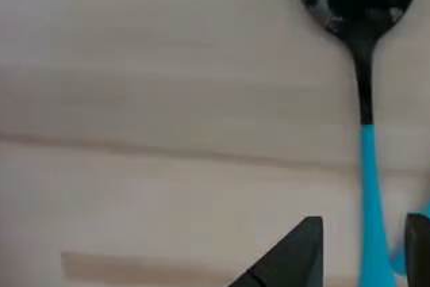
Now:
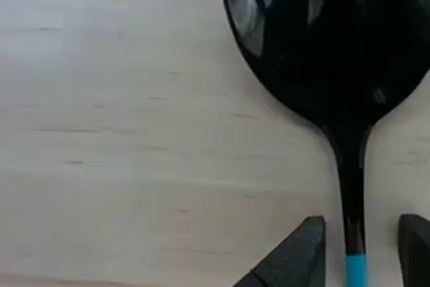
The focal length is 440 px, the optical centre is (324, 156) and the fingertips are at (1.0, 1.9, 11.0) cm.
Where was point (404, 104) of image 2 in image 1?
[397, 26]
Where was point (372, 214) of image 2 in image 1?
[378, 101]
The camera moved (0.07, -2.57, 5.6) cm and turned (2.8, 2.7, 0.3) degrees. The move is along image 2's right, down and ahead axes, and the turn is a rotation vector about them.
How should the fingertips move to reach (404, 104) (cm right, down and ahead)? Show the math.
Match in image 1: (397, 26)
Lens distortion: small
Corrected for the turn = (397, 26) rotated by (-2.8, -2.7, -0.3) degrees = (374, 50)
Parallax in y = 50 − 104 = -54 px
Pixels from centre = 50 − 156 = -106 px
Depth = (focal length × move down − pixels from centre × move ahead) / parallax = (440 × (-2.57) − (-106) × 5.6) / (-54) = (-1130.8 − (-593.6)) / (-54) = -537.2 / (-54) = 9.9 cm
Right of the camera = (x − centre x) × depth / focal length = (404 − 324) × 9.9 / 440 = 1.8 cm
Down from the camera = (y − centre y) × depth / focal length = (104 − 156) × 9.9 / 440 = -1.2 cm
From the fingertips = (right, down, depth) − fingertips = (1.8, -1.2, 9.9) − (1.0, 1.9, 11.0) = (0.8, -3.1, -1.1) cm
If I closed now, would that point be between the fingertips? no
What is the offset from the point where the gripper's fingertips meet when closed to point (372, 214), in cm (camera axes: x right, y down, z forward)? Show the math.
Match in image 1: (378, 101)
Lens distortion: small
Corrected for the turn = (378, 101) rotated by (-2.8, -2.7, -0.3) degrees = (357, 123)
Parallax in y = 123 − 214 = -91 px
Pixels from centre = 123 − 156 = -33 px
Depth = (focal length × move down − pixels from centre × move ahead) / parallax = (440 × (-2.57) − (-33) × 5.6) / (-91) = (-1130.8 − (-184.8)) / (-91) = -946 / (-91) = 10.4 cm
Right of the camera = (x − centre x) × depth / focal length = (372 − 324) × 10.4 / 440 = 1.1 cm
Down from the camera = (y − centre y) × depth / focal length = (214 − 156) × 10.4 / 440 = 1.4 cm
From the fingertips = (right, down, depth) − fingertips = (1.1, 1.4, 10.4) − (1.0, 1.9, 11.0) = (0.1, -0.5, -0.6) cm
If I closed now, would that point be between the fingertips? yes
